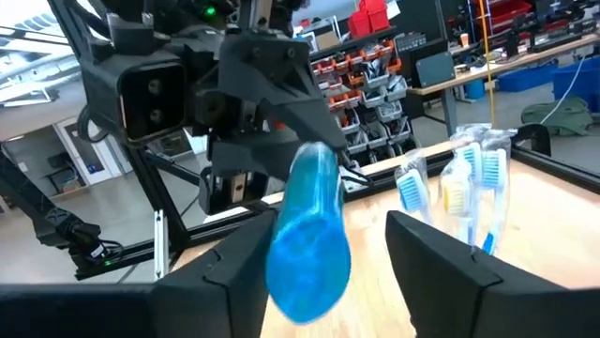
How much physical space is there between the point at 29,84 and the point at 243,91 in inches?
219.30

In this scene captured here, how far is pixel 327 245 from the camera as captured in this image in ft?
0.244

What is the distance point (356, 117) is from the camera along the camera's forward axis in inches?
86.27

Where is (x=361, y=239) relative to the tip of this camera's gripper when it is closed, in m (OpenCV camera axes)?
(0.088, 0.097, 0.395)

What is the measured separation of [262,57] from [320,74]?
6.898 ft

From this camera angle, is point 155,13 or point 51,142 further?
point 51,142

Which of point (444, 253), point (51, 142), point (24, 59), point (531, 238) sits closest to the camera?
point (444, 253)

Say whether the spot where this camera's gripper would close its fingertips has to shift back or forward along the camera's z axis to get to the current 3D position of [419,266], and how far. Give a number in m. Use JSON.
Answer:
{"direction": "back", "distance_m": 0.028}

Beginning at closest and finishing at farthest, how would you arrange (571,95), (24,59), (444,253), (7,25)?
(444,253), (571,95), (7,25), (24,59)

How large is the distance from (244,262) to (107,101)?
141 millimetres

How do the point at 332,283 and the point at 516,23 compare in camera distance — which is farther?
the point at 516,23

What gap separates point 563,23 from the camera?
2238mm

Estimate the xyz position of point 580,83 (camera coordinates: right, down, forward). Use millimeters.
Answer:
(2271, -710, 2446)

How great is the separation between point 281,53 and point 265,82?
2.4 cm

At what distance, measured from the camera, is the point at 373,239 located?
49.3 centimetres

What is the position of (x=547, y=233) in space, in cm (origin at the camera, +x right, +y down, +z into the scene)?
(31.4, 8.0, 38.3)

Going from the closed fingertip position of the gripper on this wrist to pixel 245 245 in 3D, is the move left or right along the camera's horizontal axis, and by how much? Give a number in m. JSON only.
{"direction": "left", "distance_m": 0.025}

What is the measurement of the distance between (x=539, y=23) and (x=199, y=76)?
2.847 meters

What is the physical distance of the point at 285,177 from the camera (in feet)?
0.576

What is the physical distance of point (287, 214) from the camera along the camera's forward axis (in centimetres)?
8.3

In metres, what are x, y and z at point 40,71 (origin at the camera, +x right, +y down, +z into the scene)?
(-3.581, -1.349, 4.115)

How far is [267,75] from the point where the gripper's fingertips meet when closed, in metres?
0.098

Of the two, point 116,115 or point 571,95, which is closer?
point 116,115

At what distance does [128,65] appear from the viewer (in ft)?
0.509

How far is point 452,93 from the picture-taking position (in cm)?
230.9

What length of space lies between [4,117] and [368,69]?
506.4 cm

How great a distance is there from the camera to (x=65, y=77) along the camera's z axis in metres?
4.239
